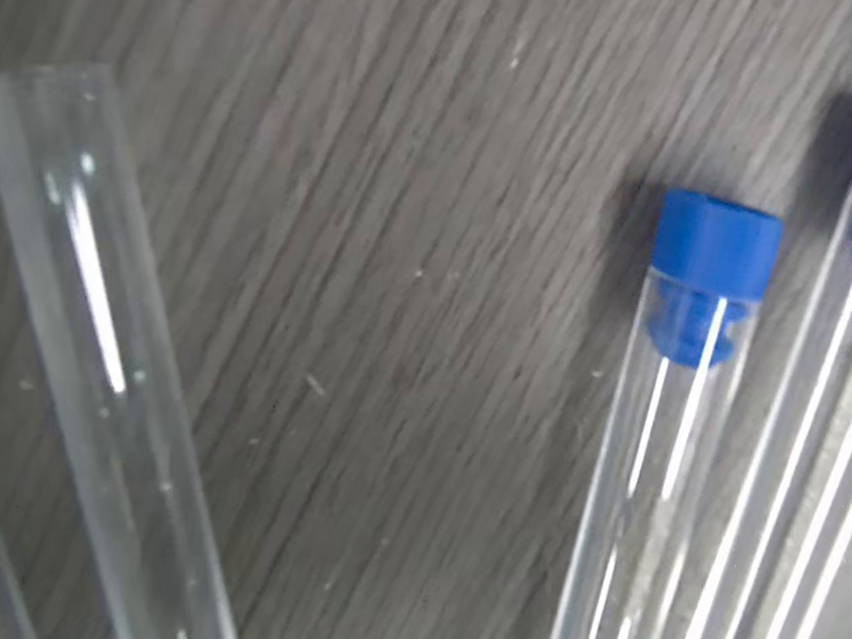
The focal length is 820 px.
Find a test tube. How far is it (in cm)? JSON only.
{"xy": [53, 115], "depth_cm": 11.0}
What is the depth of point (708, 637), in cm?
12.5
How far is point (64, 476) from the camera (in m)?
0.119
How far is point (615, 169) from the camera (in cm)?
11.3
